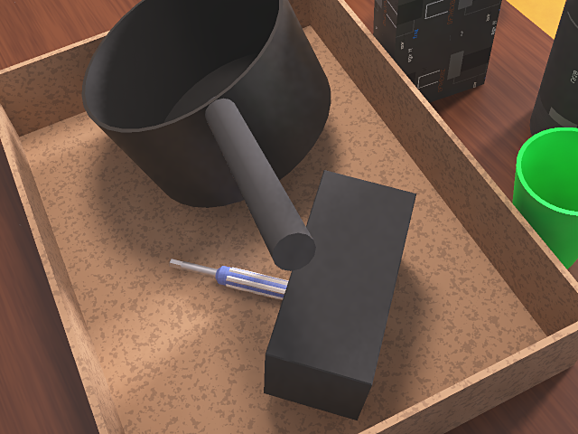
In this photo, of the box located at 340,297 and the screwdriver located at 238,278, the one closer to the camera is the box.
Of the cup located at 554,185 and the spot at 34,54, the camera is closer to the cup located at 554,185.
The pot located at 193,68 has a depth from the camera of 65.2 centimetres.
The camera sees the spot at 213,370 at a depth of 52.1 centimetres.
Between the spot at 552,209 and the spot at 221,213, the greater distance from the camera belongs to the spot at 221,213.
